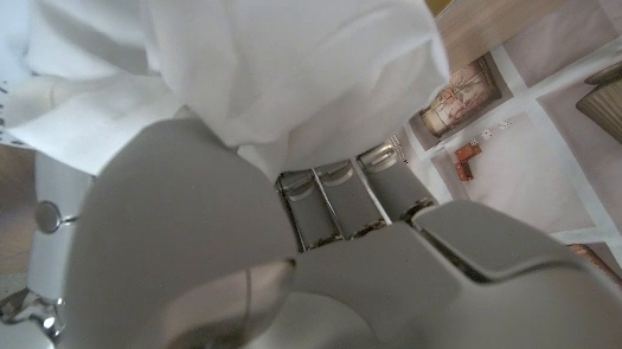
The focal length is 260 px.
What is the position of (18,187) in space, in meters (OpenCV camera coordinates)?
(-0.212, 0.009, 0.175)

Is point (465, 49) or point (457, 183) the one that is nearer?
point (465, 49)

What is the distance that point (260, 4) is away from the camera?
7.7 centimetres

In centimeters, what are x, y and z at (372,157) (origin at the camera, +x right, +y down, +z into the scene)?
(2.3, -0.6, 10.2)

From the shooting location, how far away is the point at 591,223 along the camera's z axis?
1.350 feet

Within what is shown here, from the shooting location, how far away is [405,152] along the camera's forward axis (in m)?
0.618

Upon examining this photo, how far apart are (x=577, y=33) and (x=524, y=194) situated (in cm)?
22.1

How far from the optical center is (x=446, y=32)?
10.96 inches

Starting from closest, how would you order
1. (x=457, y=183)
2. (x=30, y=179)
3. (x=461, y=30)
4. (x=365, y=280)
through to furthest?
(x=365, y=280), (x=30, y=179), (x=461, y=30), (x=457, y=183)

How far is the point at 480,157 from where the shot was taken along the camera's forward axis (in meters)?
0.498

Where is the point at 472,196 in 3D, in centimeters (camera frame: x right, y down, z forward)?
(30.5, 4.0, 52.8)

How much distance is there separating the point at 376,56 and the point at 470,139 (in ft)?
1.643

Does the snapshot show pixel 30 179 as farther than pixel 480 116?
No

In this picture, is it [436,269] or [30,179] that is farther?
[30,179]

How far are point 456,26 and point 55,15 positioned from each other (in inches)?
12.28

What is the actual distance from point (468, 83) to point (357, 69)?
0.489 m

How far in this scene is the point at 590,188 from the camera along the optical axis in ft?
1.319

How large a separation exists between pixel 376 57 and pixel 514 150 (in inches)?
19.31

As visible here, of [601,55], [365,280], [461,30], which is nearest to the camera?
[365,280]

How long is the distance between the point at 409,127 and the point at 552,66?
0.236m

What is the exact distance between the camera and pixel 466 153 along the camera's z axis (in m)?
0.513

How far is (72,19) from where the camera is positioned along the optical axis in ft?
0.244

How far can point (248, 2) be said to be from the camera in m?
0.077
